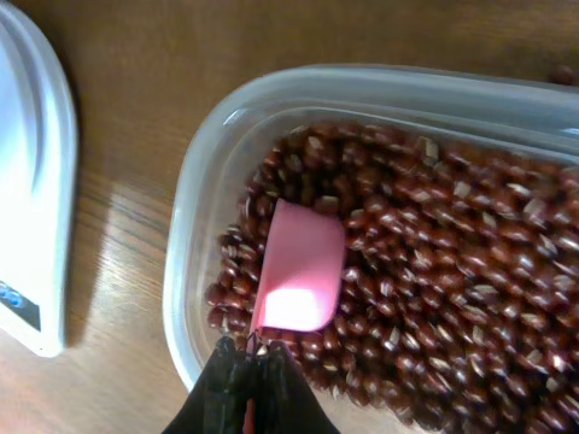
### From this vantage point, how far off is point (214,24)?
18.6 centimeters

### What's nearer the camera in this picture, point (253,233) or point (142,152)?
point (253,233)

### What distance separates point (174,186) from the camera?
21.1 centimeters

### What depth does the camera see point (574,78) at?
13.8 centimeters

